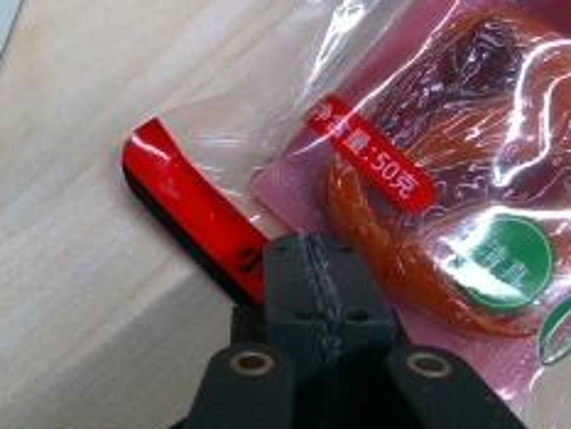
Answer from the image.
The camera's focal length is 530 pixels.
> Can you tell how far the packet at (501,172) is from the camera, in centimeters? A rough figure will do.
9 cm.
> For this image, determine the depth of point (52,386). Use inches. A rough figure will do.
4 in.
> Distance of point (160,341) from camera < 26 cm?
Yes.
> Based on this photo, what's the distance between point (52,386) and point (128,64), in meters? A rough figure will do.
0.07 m.
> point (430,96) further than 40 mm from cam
Yes.
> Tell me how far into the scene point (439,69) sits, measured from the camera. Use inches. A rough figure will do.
4 in.
